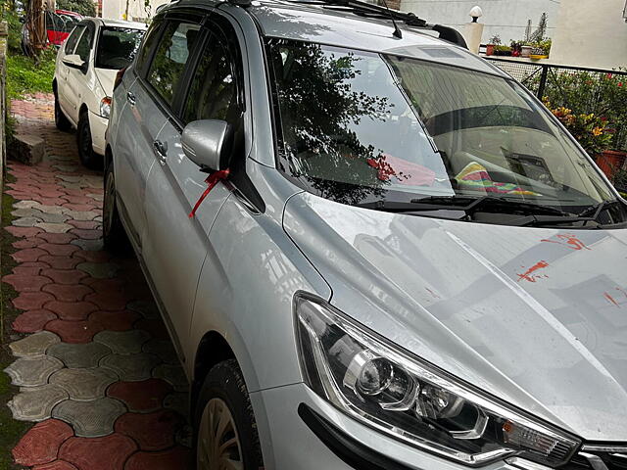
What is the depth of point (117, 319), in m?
3.832
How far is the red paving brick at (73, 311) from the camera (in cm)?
386.7
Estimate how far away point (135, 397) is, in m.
3.141
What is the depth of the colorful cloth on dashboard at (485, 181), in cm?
259.4
